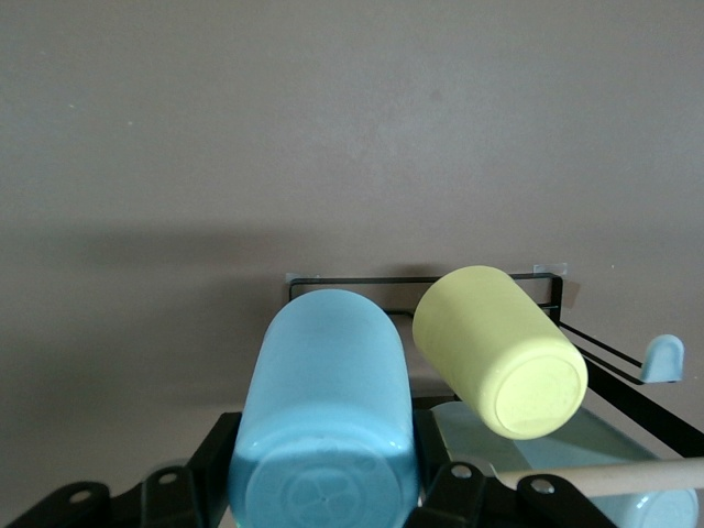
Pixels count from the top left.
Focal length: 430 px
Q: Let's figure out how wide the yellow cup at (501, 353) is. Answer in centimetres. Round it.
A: Close to 6cm.
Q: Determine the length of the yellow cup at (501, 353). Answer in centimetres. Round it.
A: I make the yellow cup at (501, 353) about 11cm.
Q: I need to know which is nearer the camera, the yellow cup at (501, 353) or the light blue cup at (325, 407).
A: I'd say the light blue cup.
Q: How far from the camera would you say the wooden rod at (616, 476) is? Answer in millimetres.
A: Maybe 202mm.
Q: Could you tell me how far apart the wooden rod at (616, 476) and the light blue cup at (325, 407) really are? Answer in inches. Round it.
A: roughly 7in
